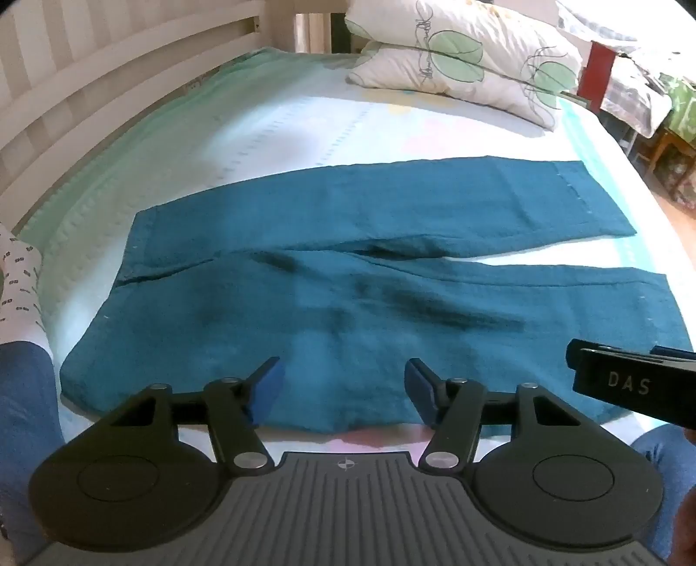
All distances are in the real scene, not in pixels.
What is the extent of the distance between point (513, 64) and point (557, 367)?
66.8 cm

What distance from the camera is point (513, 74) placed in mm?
571

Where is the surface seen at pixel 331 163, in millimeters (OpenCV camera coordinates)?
(-24, -201, 493)

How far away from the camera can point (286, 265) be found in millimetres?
351

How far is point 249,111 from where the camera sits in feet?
2.094

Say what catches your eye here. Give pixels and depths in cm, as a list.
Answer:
- teal pants [348,283]: 34.8 cm
- bed [270,131]: 57.1 cm

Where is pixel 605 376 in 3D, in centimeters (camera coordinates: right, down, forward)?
(12.3, 4.1, 11.4)

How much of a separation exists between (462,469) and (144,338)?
13.44 inches

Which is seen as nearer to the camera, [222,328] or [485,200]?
[222,328]

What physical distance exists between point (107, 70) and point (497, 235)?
849 millimetres

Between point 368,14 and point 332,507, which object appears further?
point 368,14

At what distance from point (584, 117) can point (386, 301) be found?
100.9 cm

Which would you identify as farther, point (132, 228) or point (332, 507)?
point (132, 228)

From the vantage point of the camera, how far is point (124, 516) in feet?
0.122

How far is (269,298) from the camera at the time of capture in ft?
1.089

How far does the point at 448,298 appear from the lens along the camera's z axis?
339 millimetres

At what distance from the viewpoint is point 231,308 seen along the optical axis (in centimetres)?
32.4

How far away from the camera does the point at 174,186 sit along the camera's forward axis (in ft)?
1.535
